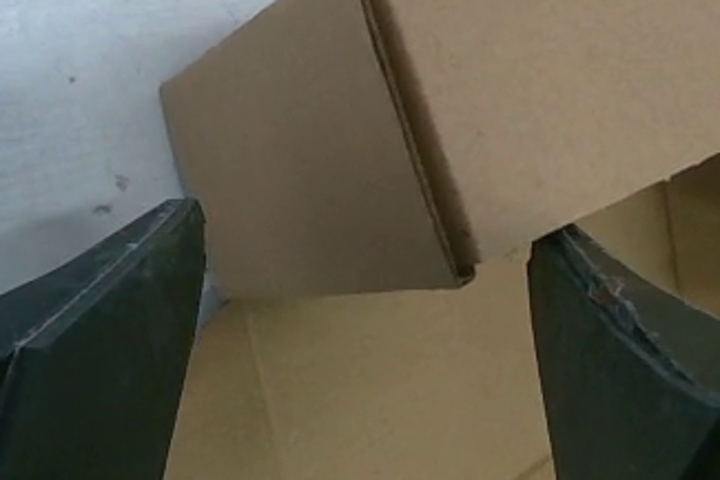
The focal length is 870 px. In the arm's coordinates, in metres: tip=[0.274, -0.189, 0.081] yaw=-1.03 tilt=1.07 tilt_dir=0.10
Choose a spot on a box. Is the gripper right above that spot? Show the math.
Box: at (464, 89)
Where the gripper would land: (362, 227)
Gap right in the image ~ -0.005 m, ignoring height (the point only appears right of the landing spot because of the viewpoint)
Gap up in the image ~ 0.022 m
Image right, in the arm's axes = (cos(yaw), sin(yaw)) = (cos(-1.03), sin(-1.03)) = (0.515, -0.857)
Image up, in the arm's axes = (-sin(yaw), cos(yaw)) = (0.857, 0.515)
Move = gap right * image right + gap up * image up = -0.005 * (0.515, -0.857) + 0.022 * (0.857, 0.515) = (0.016, 0.016) m
New position = tip + move = (0.274, -0.189) + (0.016, 0.016) = (0.290, -0.173) m
Distance to move = sqrt(0.016**2 + 0.016**2) = 0.023 m
Lined up (within 0.02 m)? 0.023 >= 0.02, so no
